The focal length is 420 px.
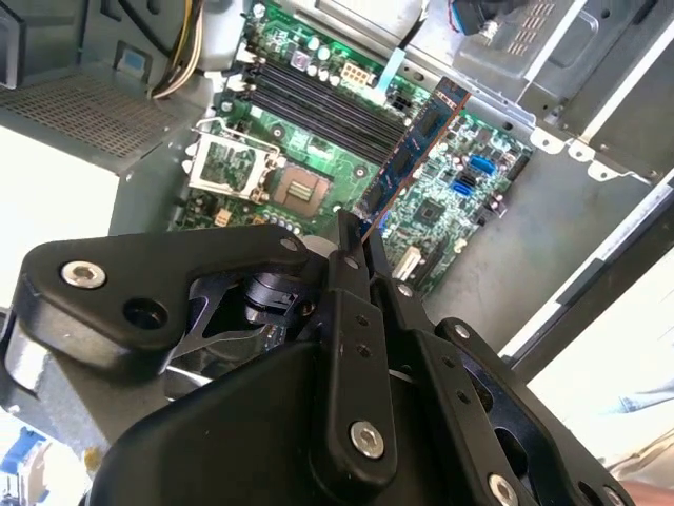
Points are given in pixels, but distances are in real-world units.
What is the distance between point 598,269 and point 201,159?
0.907ft

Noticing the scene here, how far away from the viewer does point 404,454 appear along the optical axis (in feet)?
0.233

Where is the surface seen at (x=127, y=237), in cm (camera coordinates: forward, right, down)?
(8.2, -4.1, -0.3)

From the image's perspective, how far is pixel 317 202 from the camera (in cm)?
36.2

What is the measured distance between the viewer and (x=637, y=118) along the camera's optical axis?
251mm

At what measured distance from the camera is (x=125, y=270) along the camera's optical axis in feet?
0.246

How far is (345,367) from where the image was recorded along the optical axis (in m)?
0.075

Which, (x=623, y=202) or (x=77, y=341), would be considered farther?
(x=623, y=202)

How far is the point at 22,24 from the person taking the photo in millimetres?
176

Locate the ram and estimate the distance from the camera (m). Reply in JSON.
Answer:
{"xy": [416, 148], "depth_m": 0.144}

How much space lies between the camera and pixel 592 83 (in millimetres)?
312

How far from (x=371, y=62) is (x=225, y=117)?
12.0 cm

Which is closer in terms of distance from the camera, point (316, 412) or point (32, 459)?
point (316, 412)

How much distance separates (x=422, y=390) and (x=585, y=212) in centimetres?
23.6

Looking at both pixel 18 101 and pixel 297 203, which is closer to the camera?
pixel 18 101

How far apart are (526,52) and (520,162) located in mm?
151

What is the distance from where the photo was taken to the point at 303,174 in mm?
349

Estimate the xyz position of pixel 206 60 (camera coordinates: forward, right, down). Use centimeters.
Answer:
(31.4, -9.8, -14.5)
